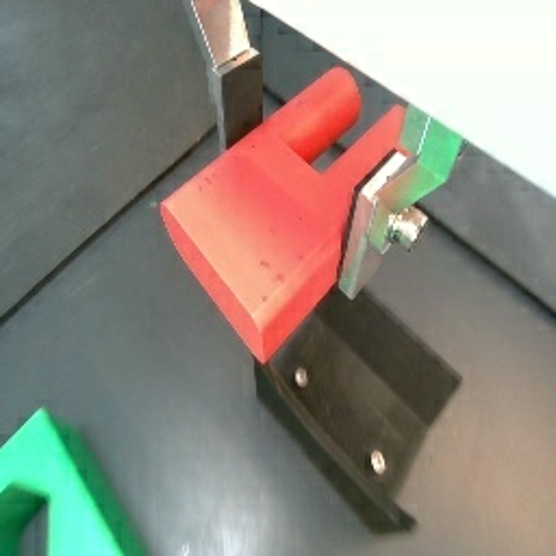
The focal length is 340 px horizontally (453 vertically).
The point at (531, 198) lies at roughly 313 millimeters from the camera.
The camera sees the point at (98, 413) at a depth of 283 millimeters.
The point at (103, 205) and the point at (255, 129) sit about 251 millimeters from each other.
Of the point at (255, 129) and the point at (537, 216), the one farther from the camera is the point at (537, 216).
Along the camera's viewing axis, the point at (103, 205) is 347 millimeters out.
